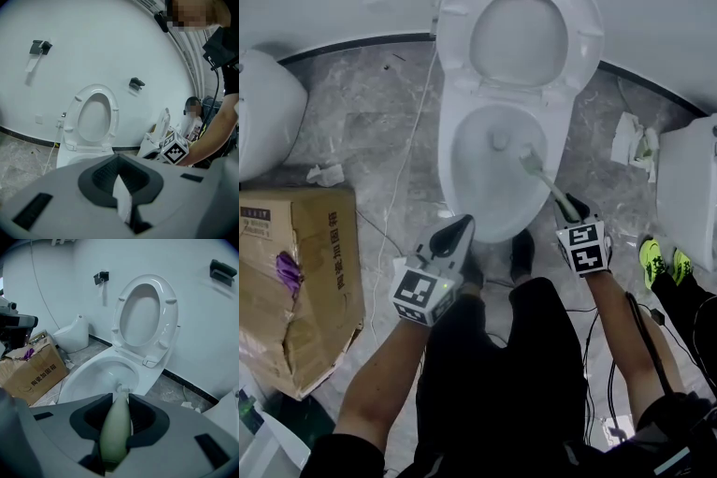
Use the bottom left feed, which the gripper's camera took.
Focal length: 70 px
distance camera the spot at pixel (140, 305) about 32.1 centimeters
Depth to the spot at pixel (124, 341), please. about 39.6 centimeters
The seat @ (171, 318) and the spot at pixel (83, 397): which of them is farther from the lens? the spot at pixel (83, 397)
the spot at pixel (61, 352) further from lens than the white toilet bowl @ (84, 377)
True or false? true
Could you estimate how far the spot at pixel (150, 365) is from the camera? about 34.1 centimeters
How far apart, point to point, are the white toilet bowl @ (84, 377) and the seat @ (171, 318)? about 50.0 centimeters
